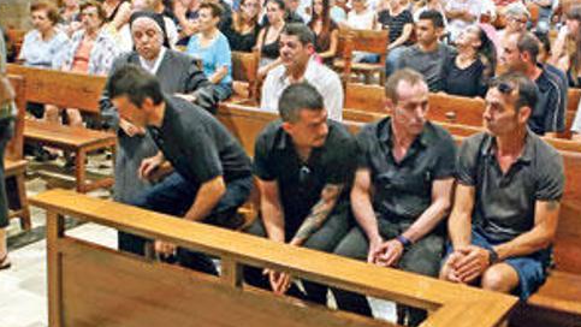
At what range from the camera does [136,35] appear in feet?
19.8

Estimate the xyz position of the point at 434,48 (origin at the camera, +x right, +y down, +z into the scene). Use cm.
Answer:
(110, -88, 713)

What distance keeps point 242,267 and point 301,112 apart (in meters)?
0.79

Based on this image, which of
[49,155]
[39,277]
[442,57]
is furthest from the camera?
[49,155]

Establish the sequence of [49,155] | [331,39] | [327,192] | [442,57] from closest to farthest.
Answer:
[327,192]
[442,57]
[49,155]
[331,39]

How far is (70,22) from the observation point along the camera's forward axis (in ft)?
31.6

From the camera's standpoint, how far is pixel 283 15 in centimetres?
908

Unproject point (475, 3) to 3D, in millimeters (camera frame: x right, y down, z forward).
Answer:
(2852, -2472, 14334)

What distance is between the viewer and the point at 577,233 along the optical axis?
14.8ft

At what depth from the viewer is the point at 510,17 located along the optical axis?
25.4 feet

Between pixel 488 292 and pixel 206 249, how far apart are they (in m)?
1.17

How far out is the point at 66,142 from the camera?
278 inches

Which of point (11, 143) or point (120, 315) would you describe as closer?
point (120, 315)

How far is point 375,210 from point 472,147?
0.60m

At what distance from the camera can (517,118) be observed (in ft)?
13.7

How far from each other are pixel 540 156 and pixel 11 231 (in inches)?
151

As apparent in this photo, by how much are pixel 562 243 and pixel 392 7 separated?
26.9ft

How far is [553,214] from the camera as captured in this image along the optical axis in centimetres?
417

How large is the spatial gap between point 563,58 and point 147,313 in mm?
4624

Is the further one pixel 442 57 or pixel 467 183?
pixel 442 57

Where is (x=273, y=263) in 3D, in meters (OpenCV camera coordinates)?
(-0.06, 0.38, 3.54)

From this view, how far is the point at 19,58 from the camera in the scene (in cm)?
893

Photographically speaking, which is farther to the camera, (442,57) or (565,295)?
(442,57)
